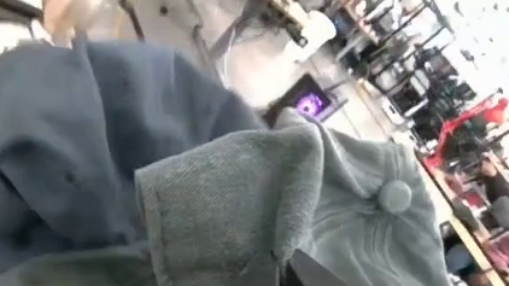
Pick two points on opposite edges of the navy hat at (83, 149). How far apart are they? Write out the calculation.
Real size ≈ 8.8 cm
Endpoints: (63, 48), (103, 246)
Size in pixels = √((103 − 63)² + (246 − 48)²) = 202 px
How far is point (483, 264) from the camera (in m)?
2.01
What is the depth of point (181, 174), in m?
0.12
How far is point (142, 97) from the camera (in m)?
0.19
